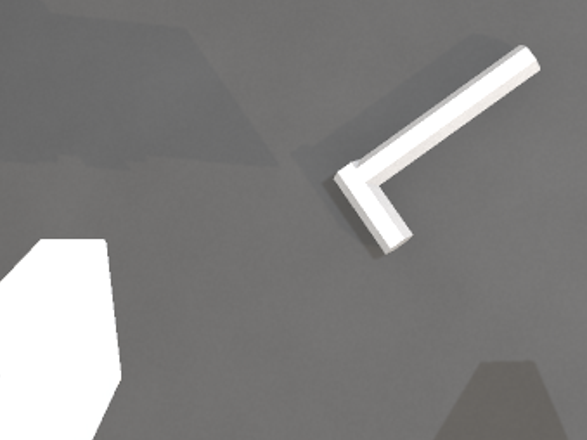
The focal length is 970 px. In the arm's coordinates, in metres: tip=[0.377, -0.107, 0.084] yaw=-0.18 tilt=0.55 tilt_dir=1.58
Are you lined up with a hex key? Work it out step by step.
Hex key: pixel (421, 139)
Spot straight below the gripper: (463, 306)
Gap right in the image ≈ -0.008 m
Gap up in the image ≈ 0.031 m
Image right, in the arm's axes = (cos(yaw), sin(yaw)) = (cos(-0.18), sin(-0.18)) = (0.984, -0.179)
Image up, in the arm's axes = (-sin(yaw), cos(yaw)) = (0.179, 0.984)
Move = gap right × image right + gap up × image up = -0.008 × (0.984, -0.179) + 0.031 × (0.179, 0.984) = (-0.002, 0.032) m
Goal = tip + move = (0.377, -0.107) + (-0.002, 0.032) = (0.375, -0.075) m
Distance to move = √((-0.002)² + 0.032²) = 0.032 m
Lined up (within 0.02 m)? 0.032 ≥ 0.02, so no
